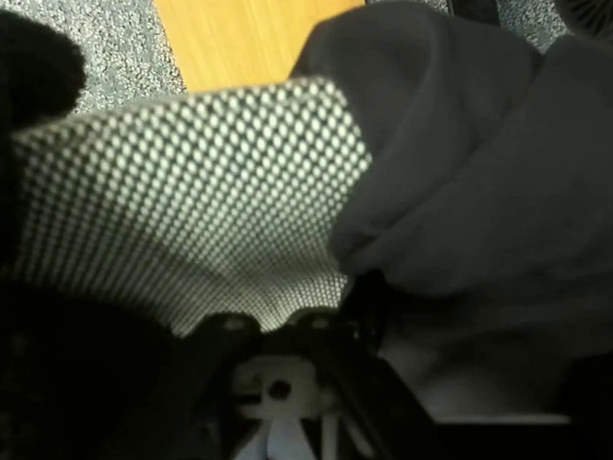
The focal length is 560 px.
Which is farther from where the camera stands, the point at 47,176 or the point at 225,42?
the point at 225,42

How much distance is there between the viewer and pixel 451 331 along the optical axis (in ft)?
0.40

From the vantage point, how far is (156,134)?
4.13 inches

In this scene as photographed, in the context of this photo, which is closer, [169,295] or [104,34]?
[169,295]

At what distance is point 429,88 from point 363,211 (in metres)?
0.03

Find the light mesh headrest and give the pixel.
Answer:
[195,191]

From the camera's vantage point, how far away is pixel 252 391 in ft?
0.38

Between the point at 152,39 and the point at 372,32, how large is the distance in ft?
3.23

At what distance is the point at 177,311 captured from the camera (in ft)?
0.48

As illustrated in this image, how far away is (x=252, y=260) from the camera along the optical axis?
0.13 meters

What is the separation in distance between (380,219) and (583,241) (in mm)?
39

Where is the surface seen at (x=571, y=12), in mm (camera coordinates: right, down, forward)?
(458, -376, 942)

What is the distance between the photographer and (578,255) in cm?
10.6

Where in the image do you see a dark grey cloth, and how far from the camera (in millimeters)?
(536,169), 100 millimeters

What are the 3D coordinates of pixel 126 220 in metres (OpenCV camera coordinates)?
(-0.037, -0.002, 0.116)

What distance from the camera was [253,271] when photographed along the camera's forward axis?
135 millimetres

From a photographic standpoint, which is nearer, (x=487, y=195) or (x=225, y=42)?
(x=487, y=195)

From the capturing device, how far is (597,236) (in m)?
0.10

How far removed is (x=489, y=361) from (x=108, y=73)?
1.02 metres
